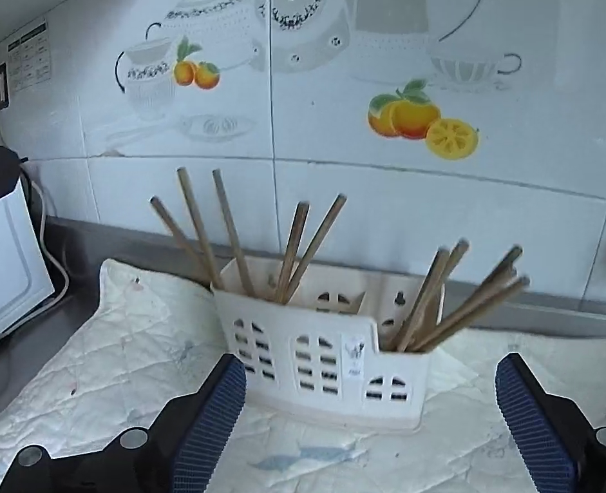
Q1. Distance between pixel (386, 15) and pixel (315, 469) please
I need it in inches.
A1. About 16 in apart.

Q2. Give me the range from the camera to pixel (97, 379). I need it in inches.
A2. Close to 17 in.

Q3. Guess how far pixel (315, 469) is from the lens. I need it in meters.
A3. That's 0.32 m.

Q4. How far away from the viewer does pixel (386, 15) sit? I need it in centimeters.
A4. It's about 30 cm away.

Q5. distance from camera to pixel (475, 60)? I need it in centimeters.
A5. About 28 cm from the camera.

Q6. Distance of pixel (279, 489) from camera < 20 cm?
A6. Nope

